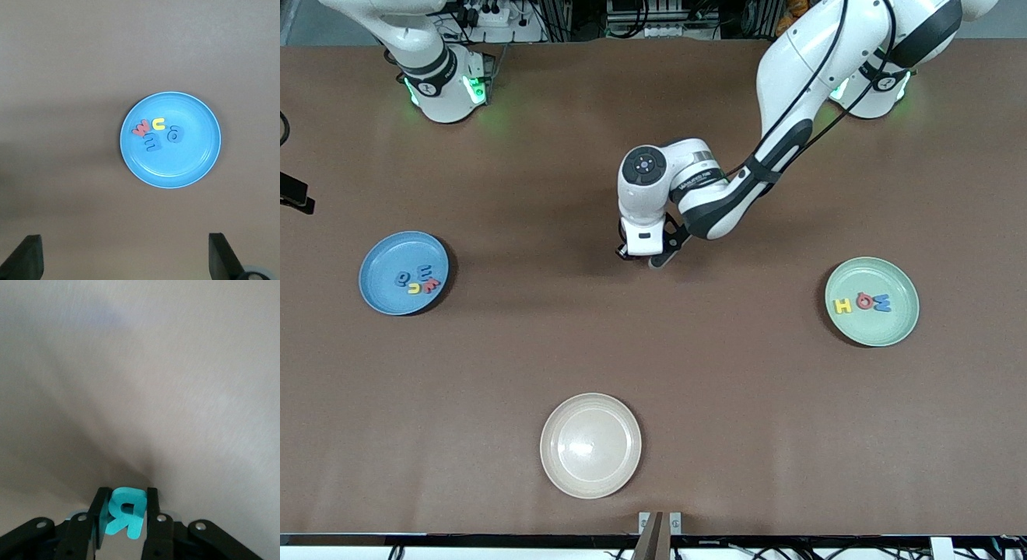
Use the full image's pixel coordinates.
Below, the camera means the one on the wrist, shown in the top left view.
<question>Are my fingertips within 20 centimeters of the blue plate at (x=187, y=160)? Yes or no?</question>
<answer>no</answer>
